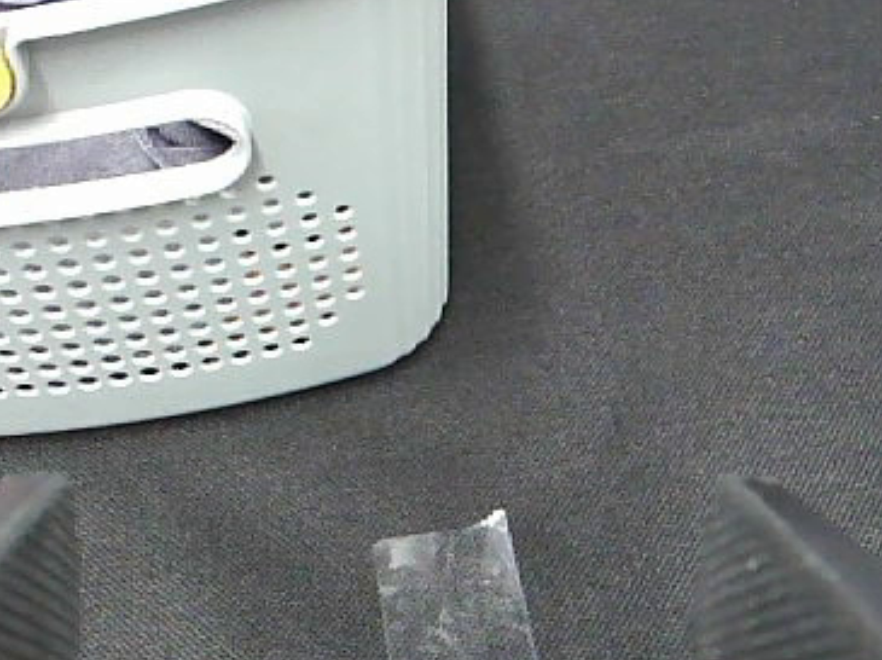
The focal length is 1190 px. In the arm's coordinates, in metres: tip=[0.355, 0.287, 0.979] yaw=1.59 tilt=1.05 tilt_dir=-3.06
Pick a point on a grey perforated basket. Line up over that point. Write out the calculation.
Grey perforated basket: at (109, 288)
Spot straight below the gripper: below the image
Offset right in the image ≈ -0.096 m
Offset up in the image ≈ 0.161 m
Image right, in the arm's axes = (cos(yaw), sin(yaw)) = (cos(1.59), sin(1.59)) = (-0.019, 1.000)
Image up, in the arm's axes = (-sin(yaw), cos(yaw)) = (-1.000, -0.019)
Move = offset right * image right + offset up * image up = -0.096 * (-0.019, 1.000) + 0.161 * (-1.000, -0.019) = (-0.159, -0.099) m
Goal = tip + move = (0.355, 0.287) + (-0.159, -0.099) = (0.196, 0.188) m
Length of the move = sqrt((-0.159)^2 + (-0.099)^2) = 0.187 m
Already lined up (within 0.02 m)? 0.187 >= 0.02, so no
